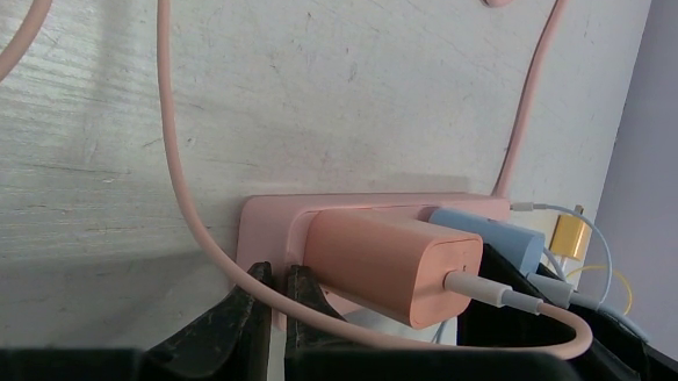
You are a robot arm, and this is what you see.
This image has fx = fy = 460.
Query: To get the yellow connector over to the pink power strip, would it have to go right or left in the image?
Result: left
Query: If the robot picked up the yellow connector and carried it to the pink power strip, would that object end up farther from the camera or closer to it than where it started?
Result: closer
